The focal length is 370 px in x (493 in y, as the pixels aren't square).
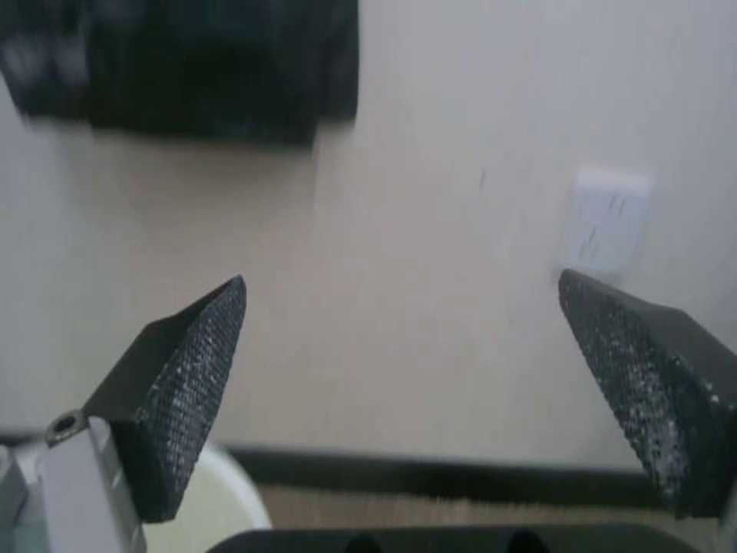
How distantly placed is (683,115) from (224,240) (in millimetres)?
508

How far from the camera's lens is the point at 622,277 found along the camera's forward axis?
0.450 m

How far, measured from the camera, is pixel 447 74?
364mm

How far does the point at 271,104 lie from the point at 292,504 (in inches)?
16.45

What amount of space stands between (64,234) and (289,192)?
0.279 metres

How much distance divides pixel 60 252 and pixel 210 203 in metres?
0.197

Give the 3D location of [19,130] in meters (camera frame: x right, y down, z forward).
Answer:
(-0.376, -0.117, 0.395)

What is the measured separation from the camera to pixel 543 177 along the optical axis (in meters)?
0.401

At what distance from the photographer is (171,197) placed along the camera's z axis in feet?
1.405

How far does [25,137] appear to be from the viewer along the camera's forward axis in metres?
0.398

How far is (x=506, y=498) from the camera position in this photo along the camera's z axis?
589 mm

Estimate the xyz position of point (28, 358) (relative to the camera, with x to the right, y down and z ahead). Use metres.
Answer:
(-0.467, 0.084, 0.503)

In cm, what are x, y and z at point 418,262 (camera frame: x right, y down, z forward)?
(5.6, -1.3, 44.0)

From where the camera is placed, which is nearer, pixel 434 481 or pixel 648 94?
pixel 648 94

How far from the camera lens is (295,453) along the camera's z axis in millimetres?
560

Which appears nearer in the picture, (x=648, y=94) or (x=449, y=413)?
(x=648, y=94)

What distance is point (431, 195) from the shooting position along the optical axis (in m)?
0.410

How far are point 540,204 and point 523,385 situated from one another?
7.83 inches

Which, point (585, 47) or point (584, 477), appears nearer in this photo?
point (585, 47)

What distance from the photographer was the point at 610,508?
1.910ft

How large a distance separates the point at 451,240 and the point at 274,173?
207mm
